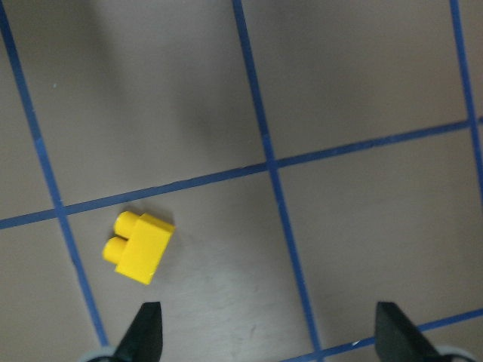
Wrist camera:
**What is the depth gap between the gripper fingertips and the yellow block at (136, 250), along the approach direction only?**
20.3 cm or so.

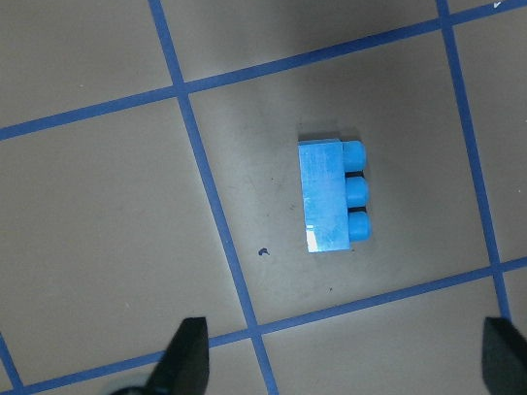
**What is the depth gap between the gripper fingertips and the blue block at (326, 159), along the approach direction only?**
21.5 cm or so.

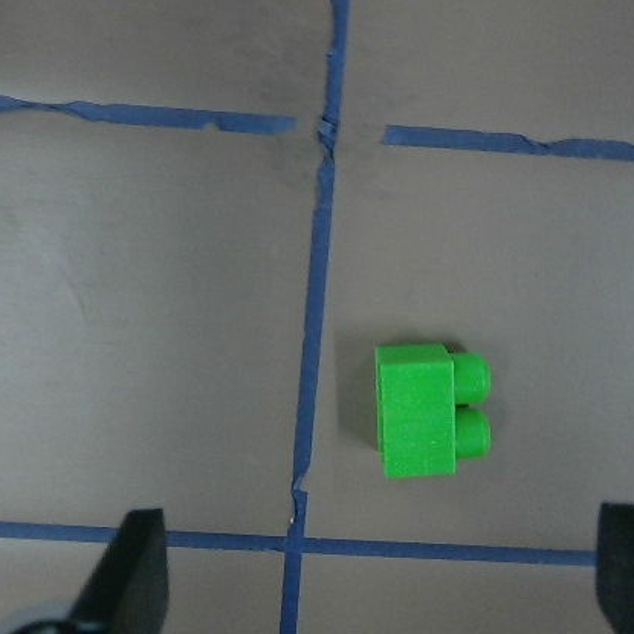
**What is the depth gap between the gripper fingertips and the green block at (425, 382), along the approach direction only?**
20.1 cm or so.

